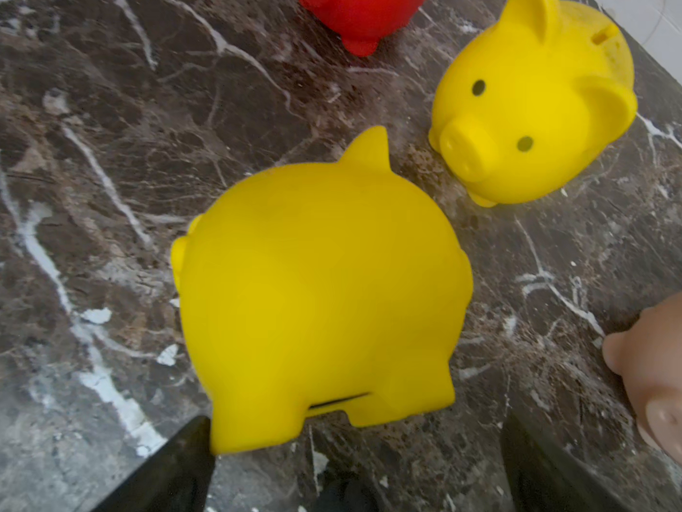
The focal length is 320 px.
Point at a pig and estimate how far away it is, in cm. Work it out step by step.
Location: (535, 100)
Endpoints: (468, 45), (595, 157)
Apparent span = √((595 - 468)² + (157 - 45)²) = 169 px
Physical span ≈ 8.8 cm
Distance = focal length × physical span / apparent span = 320 × 8.8 / 169 = 16.7 cm
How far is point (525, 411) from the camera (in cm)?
20.5
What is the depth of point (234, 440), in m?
0.09
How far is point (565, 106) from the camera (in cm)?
15.6
